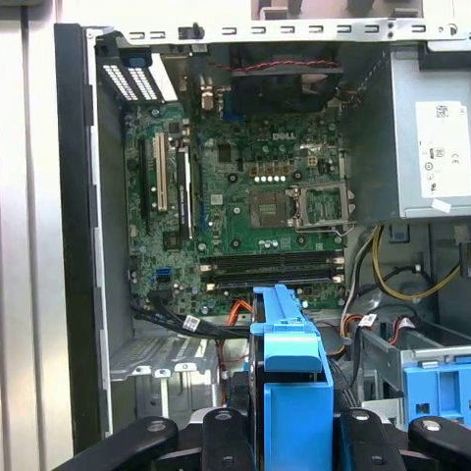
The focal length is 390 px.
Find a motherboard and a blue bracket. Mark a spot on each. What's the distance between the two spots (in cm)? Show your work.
Motherboard: pixel (238, 203), depth ~ 44.6 cm
Blue bracket: pixel (297, 406), depth ~ 11.4 cm
Offset across the image ~ 9.9 cm
Depth offset = 44.6 - 11.4 = 33.2 cm
Total distance = sqrt(offset across the image**2 + depth offset**2) = sqrt(9.9**2 + 33.2**2) = 34.6 cm
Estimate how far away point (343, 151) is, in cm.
45.6
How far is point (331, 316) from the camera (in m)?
0.456
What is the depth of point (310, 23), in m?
0.295
